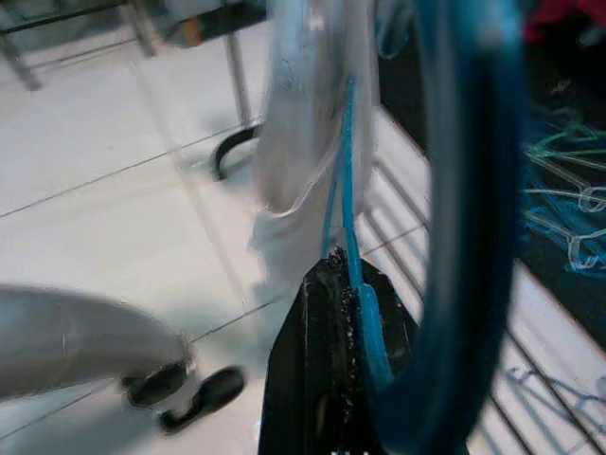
Input: How distant is the spot at <171, 154> from the spot at <82, 336>?
[a] 196 centimetres [b] 76 centimetres [c] 122 centimetres [d] 315 centimetres
Output: [b]
Input: I want the one farther from the camera, the spot at <171, 154> or the spot at <589, 357>.
[a] the spot at <589, 357> [b] the spot at <171, 154>
Output: [b]
Input: What's the distance to the spot at <362, 283> from the camera position?
[a] 4 centimetres [b] 1 centimetre [c] 2 centimetres [d] 8 centimetres
Output: [d]
Input: camera to the spot at <426, 374> distance pls
[a] 6 centimetres [b] 13 centimetres [c] 3 centimetres
Output: [a]
